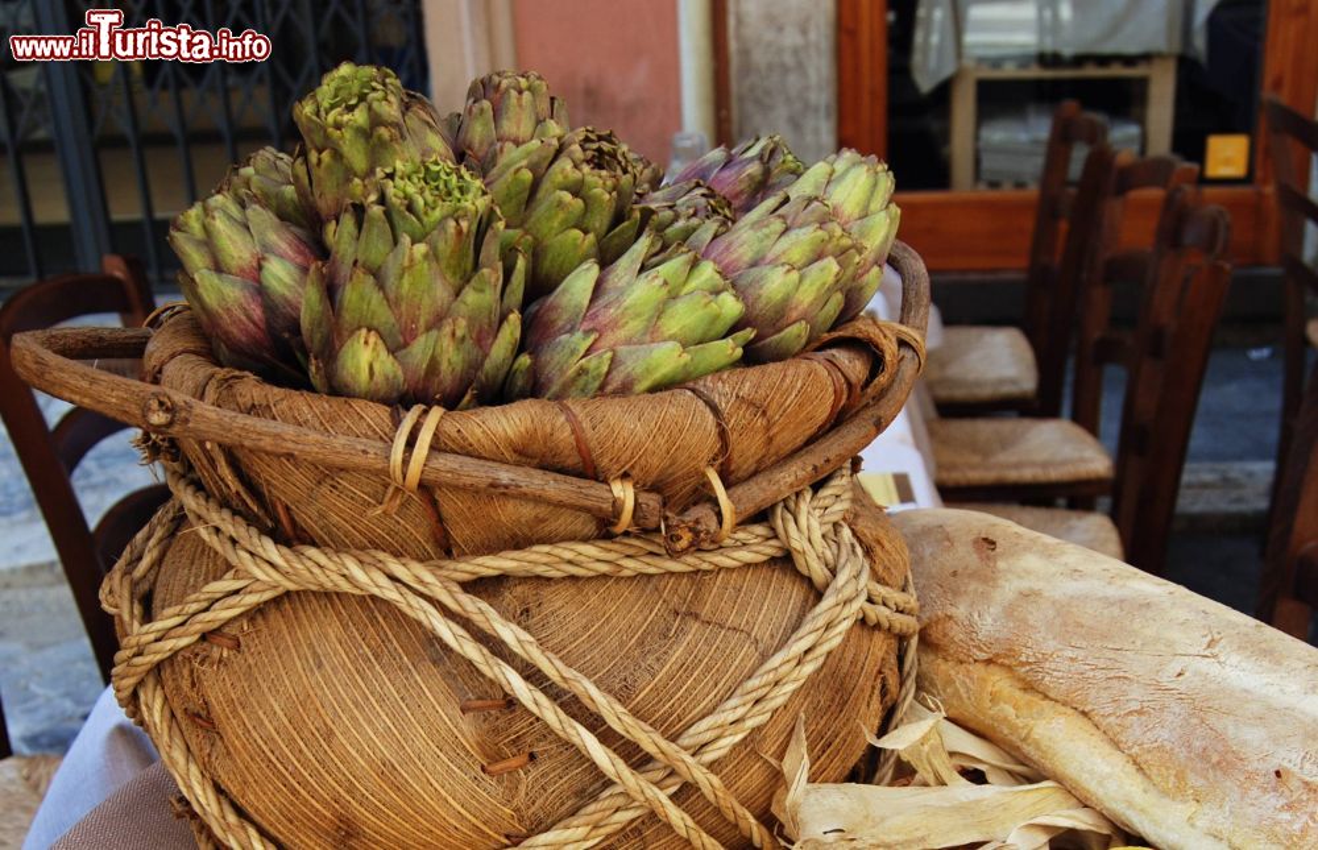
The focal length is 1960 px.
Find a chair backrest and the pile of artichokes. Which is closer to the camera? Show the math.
Chair backrest: at (1168, 370), depth ≈ 207.8 cm
Pile of artichokes: at (518, 253), depth ≈ 103.2 cm
Depths: 103.2 < 207.8
Closer to the camera: pile of artichokes
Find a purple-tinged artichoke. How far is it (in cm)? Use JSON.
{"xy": [415, 293], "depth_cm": 100.4}
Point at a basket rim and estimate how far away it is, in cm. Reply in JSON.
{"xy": [465, 472], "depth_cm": 98.6}
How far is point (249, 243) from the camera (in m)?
1.047
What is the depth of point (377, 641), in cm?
102.3
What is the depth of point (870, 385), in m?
1.079
